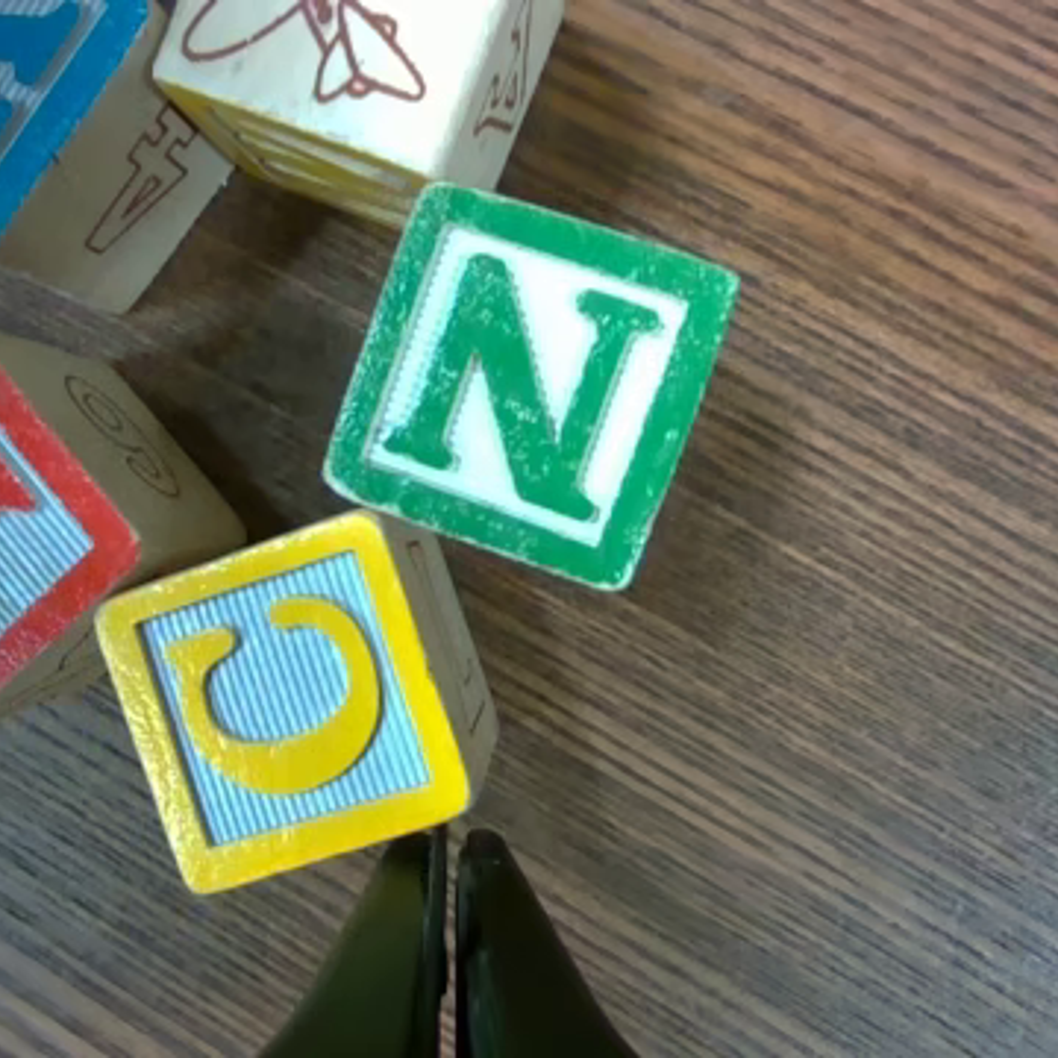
Horizontal centring requires the yellow cube seen at 292,656 to move toward the right.
Sliding the green cube seen at 533,371 over to the yellow cube seen at 292,656 would move it in the image in this vertical direction: down.
The photo shows the yellow cube seen at 292,656, relative to the green cube seen at 533,371, on the left.
